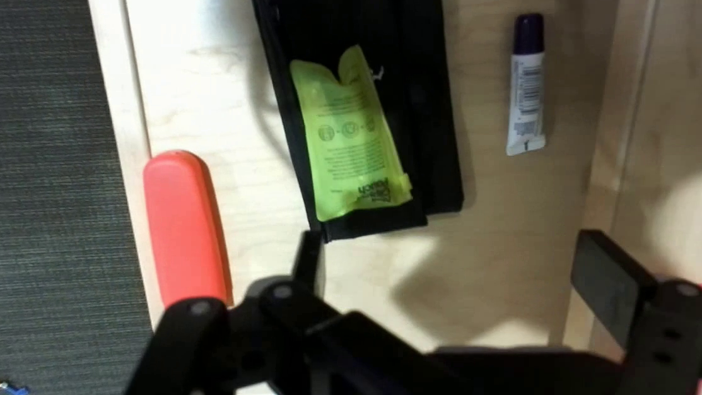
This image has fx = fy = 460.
the small tube @ (527, 93) compared to point (536, 207), nearer - The small tube @ (527, 93).
the yellow paper @ (353, 146) compared to the bare shelf @ (495, 226), nearer - The yellow paper.
point (552, 25) compared to point (469, 358), nearer - Point (469, 358).
point (420, 194) compared to point (582, 354), nearer - Point (582, 354).
